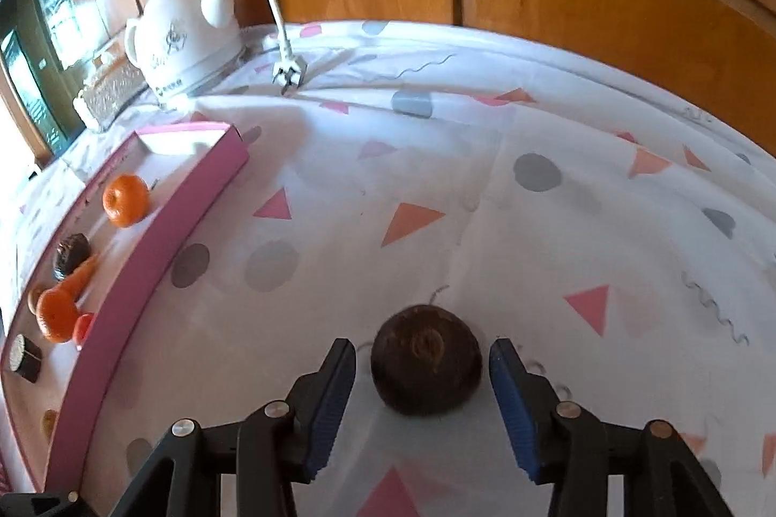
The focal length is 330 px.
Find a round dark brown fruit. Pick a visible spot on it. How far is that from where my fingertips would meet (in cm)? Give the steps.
Where the fingertips would meet: pixel (423, 348), depth ≈ 12.9 cm
Round dark brown fruit: pixel (426, 367), depth ≈ 11.2 cm
Ahead = object depth - fingertip depth = 11.2 - 12.9 = -1.7 cm
Right of the fingertips ≈ 0.1 cm
Down from the fingertips ≈ 0.2 cm
Straight-line distance = √(ahead² + right² + down²) = √((-1.7)² + 0.1² + 0.2²) = 1.7 cm
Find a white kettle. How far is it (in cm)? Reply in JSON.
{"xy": [183, 40], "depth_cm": 24.6}
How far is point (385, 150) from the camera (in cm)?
20.1
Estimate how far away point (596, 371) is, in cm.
12.5
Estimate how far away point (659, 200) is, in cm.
16.6
